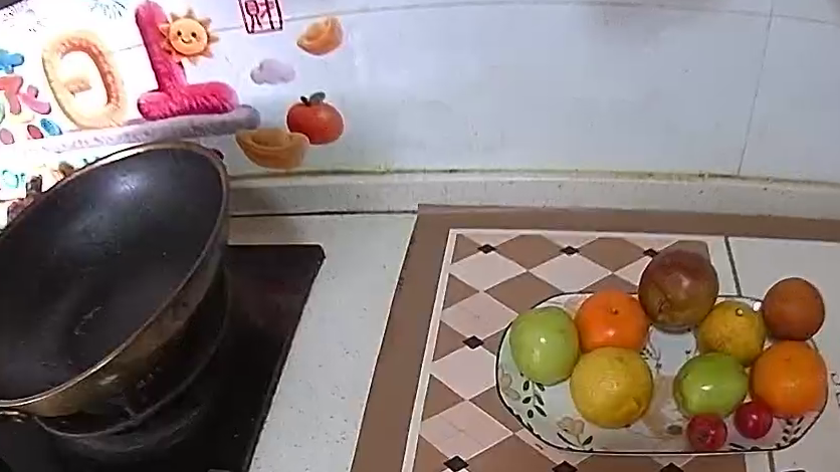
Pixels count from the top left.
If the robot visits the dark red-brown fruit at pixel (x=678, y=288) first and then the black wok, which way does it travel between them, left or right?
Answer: left
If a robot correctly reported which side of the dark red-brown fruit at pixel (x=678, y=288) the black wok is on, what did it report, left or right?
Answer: left
